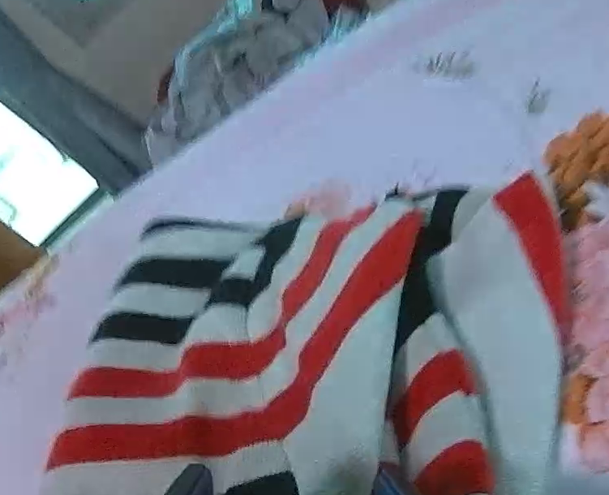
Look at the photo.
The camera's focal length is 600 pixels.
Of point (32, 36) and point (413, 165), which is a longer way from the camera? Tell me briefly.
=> Farther: point (32, 36)
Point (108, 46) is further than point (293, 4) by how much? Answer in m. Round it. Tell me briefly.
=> Just about 0.53 m.
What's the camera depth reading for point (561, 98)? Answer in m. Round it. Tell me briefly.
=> Approximately 0.29 m.
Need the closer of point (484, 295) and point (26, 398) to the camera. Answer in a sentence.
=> It looks like point (484, 295) is nearer.
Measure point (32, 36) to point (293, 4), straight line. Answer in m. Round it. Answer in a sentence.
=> I get 1.05 m.
